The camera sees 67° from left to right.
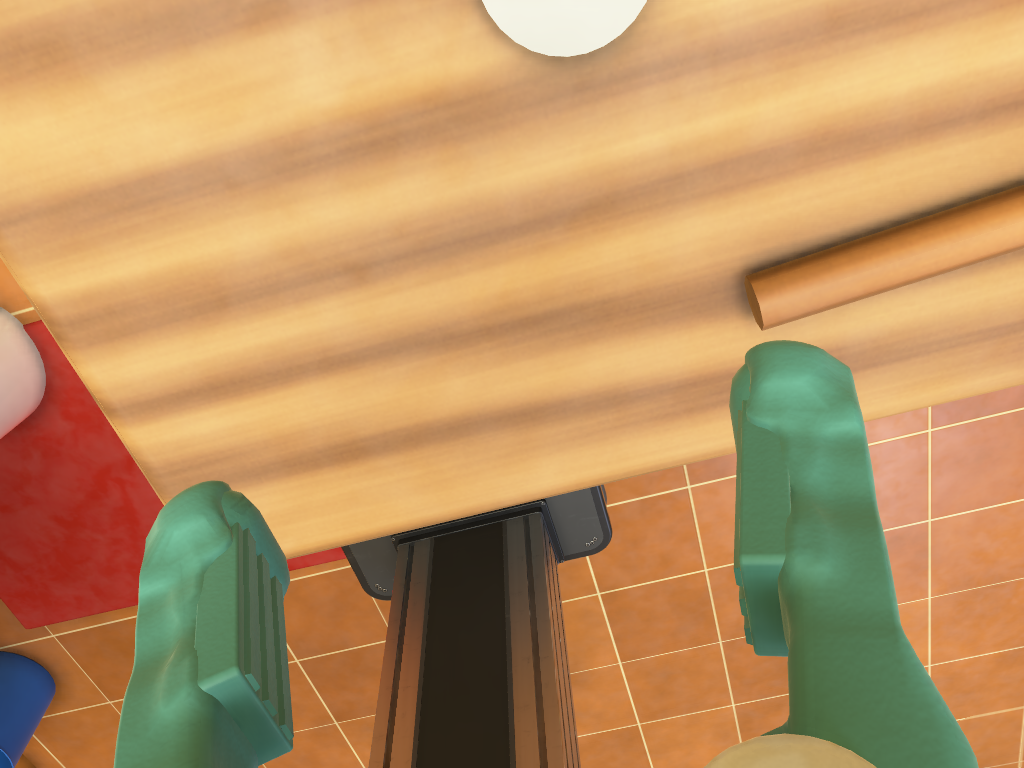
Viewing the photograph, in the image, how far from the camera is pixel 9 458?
4.455 ft

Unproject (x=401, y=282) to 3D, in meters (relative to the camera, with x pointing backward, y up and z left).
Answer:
(-0.298, 0.039, 0.042)

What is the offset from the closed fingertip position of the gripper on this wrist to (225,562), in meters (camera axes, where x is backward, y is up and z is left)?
(0.016, -0.011, 0.037)

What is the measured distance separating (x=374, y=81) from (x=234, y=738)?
22.2cm

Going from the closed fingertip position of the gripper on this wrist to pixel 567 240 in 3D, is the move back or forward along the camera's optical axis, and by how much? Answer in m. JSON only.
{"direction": "forward", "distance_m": 0.169}

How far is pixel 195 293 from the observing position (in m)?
0.298

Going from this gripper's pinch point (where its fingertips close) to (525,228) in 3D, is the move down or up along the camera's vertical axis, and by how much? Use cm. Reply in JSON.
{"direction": "up", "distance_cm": 7.1}

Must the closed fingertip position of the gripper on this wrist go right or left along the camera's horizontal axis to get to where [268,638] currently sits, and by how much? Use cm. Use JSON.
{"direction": "left", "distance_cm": 3.0}

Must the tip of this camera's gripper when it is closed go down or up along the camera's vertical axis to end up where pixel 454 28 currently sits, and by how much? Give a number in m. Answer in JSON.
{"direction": "up", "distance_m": 0.129}

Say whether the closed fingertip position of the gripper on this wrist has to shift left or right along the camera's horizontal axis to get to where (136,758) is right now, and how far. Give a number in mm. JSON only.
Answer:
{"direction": "left", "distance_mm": 38}

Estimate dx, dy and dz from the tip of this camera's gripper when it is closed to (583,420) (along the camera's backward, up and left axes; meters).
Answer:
(-0.211, -0.002, -0.033)

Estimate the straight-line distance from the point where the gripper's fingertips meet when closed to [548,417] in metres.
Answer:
0.210

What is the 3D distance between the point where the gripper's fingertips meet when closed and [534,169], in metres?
0.180

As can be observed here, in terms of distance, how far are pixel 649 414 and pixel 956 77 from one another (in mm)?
164

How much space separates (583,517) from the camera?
115.9 cm

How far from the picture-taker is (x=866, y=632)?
0.238 feet

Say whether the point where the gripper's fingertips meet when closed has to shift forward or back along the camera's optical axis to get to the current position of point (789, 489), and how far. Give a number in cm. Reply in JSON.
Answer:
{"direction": "back", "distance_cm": 3.3}

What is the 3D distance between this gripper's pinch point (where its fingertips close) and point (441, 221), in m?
0.181

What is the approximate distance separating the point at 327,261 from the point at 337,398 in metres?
0.061

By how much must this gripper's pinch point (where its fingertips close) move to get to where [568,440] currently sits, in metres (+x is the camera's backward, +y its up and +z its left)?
(-0.216, -0.011, -0.027)
